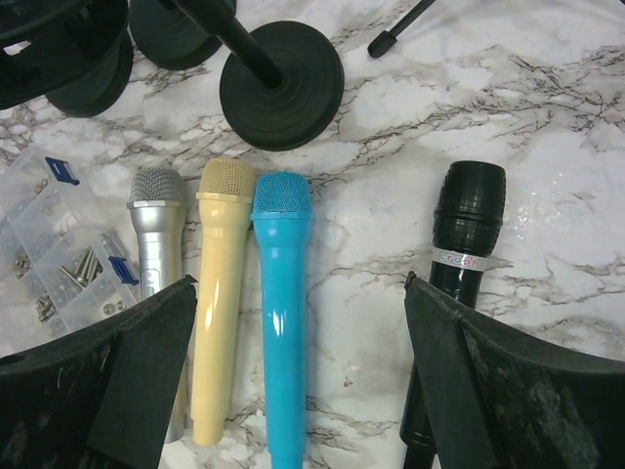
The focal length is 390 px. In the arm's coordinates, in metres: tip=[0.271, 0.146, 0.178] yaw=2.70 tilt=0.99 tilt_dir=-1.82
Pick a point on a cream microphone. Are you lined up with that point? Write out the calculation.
Cream microphone: pixel (229, 180)
Going straight down, the gripper lands at: (366, 279)
Offset right in the picture ≈ -0.096 m
Offset up in the picture ≈ 0.077 m
Picture right, in the arm's axes = (cos(yaw), sin(yaw)) = (cos(2.70), sin(2.70)) = (-0.904, 0.427)
Picture up, in the arm's axes = (-sin(yaw), cos(yaw)) = (-0.427, -0.904)
Move = offset right * picture right + offset up * picture up = -0.096 * (-0.904, 0.427) + 0.077 * (-0.427, -0.904) = (0.054, -0.111) m
New position = tip + move = (0.271, 0.146) + (0.054, -0.111) = (0.325, 0.035) m
Distance to move = sqrt(0.054^2 + (-0.111)^2) = 0.123 m
Lined up (within 0.02 m)? 0.123 >= 0.02, so no
